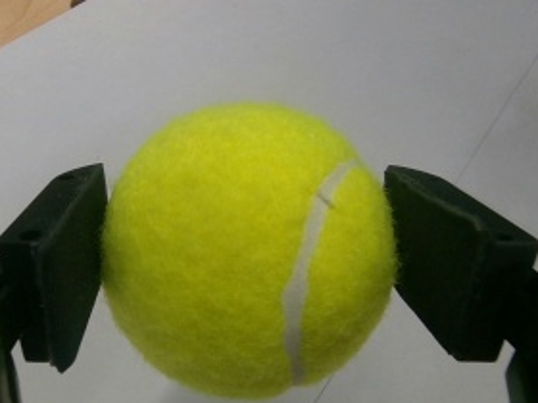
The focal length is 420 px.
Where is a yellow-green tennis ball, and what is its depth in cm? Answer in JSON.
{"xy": [248, 244], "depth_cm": 8.2}
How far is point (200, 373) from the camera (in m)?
0.091
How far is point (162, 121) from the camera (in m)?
0.267
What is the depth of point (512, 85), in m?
0.310
